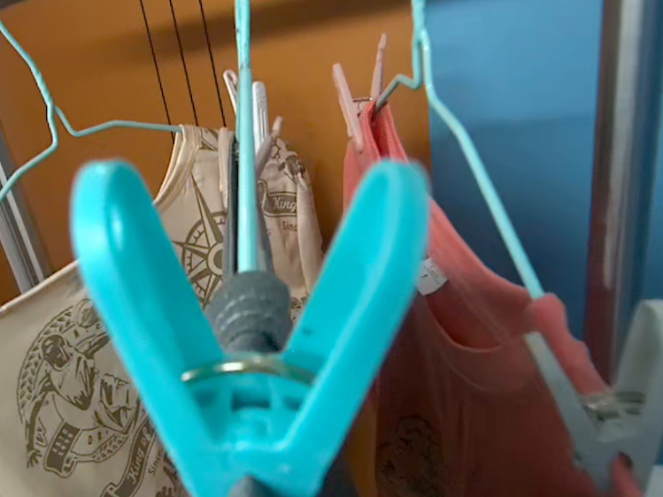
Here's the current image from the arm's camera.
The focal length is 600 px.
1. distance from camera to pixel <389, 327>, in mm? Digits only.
64
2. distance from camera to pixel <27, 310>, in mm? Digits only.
334
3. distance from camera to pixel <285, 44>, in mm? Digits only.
538
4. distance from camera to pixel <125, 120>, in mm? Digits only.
662
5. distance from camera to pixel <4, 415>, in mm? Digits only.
317
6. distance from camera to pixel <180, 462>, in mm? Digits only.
69
